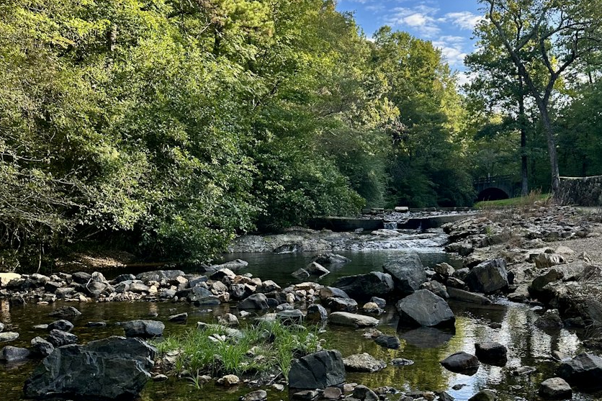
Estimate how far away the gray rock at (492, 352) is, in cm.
650.0
